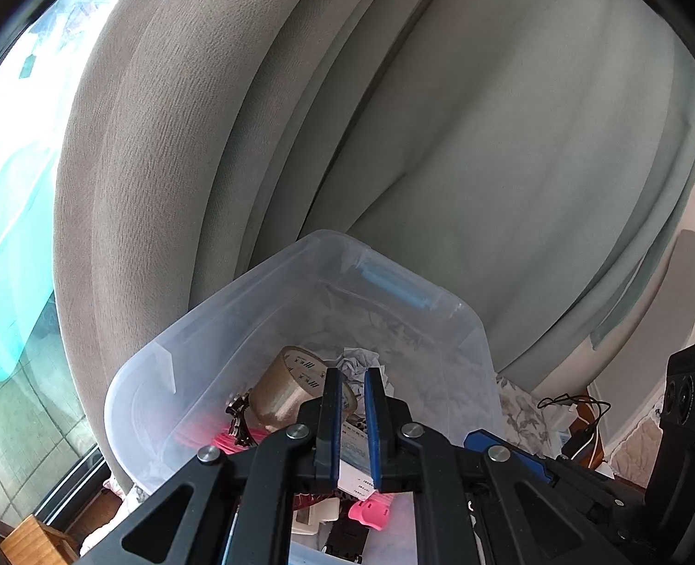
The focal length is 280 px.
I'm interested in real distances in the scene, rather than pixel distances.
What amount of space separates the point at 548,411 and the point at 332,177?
626 millimetres

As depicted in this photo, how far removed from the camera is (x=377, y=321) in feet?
1.114

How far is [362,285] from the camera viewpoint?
1.060ft

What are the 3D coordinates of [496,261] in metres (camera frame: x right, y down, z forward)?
(0.241, -0.037, 0.413)

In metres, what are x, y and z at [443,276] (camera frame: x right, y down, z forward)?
(0.154, -0.011, 0.438)

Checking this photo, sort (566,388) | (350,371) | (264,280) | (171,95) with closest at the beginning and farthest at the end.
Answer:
(171,95) → (264,280) → (350,371) → (566,388)

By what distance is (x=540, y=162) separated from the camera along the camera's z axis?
0.311m

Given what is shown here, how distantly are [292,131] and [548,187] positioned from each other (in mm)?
369

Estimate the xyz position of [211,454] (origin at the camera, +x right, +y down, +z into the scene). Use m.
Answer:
(-0.039, 0.048, 0.063)

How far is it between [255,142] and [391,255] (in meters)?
0.317

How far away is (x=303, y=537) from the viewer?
0.544 feet

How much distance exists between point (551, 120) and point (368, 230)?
13.55 inches

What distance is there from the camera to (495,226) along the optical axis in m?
0.377

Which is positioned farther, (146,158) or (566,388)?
(566,388)

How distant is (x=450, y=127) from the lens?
1.094 feet

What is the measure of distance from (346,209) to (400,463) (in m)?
0.400

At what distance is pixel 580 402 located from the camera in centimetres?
38.1

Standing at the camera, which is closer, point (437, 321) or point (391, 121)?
point (437, 321)

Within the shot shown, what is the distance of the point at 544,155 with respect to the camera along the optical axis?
0.305 meters

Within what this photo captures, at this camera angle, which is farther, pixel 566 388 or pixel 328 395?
pixel 566 388

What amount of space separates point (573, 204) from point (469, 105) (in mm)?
215

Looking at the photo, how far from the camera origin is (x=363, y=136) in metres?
0.372

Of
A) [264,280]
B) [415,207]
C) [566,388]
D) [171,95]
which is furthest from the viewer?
[566,388]
